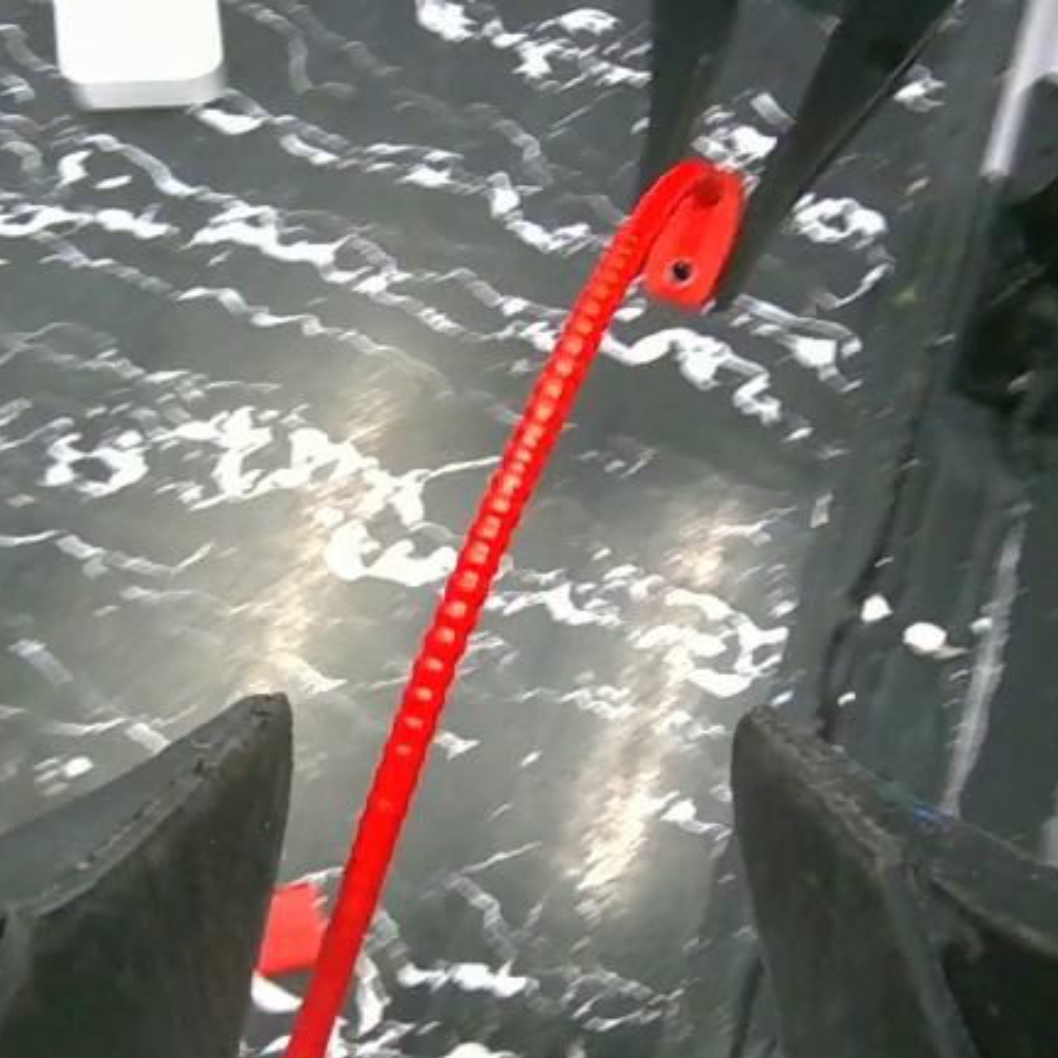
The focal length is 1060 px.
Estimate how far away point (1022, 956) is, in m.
0.065
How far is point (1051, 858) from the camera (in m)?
0.505
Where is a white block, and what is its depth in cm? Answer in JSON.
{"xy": [138, 50], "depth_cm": 49.3}
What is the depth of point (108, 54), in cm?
49.1
